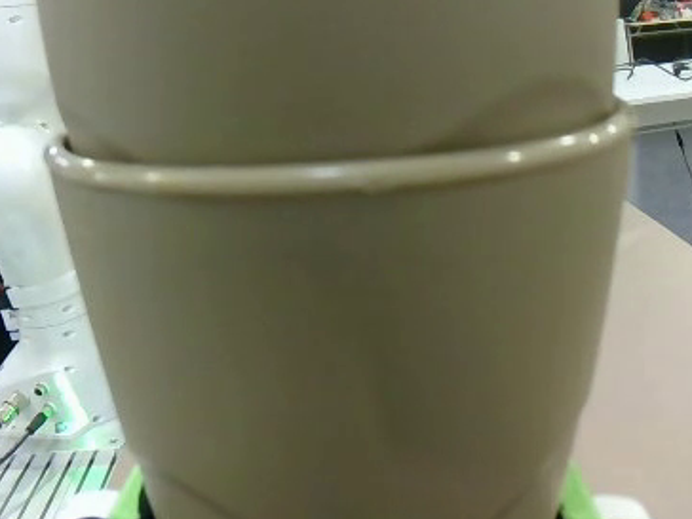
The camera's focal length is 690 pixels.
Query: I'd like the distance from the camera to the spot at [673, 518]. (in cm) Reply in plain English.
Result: The distance between the lens and the spot at [673, 518] is 36.5 centimetres.
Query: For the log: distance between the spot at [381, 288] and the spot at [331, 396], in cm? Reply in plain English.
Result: The distance of the spot at [381, 288] from the spot at [331, 396] is about 1.3 centimetres.
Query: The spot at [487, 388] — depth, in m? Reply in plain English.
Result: Measured from the camera, the spot at [487, 388] is 0.070 metres away.
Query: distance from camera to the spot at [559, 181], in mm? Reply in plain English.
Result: From where the picture was taken, the spot at [559, 181] is about 63 millimetres away.
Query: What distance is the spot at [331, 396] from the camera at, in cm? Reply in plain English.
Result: The spot at [331, 396] lies at roughly 6.8 centimetres from the camera.
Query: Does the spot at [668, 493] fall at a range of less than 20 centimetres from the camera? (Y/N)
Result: N.
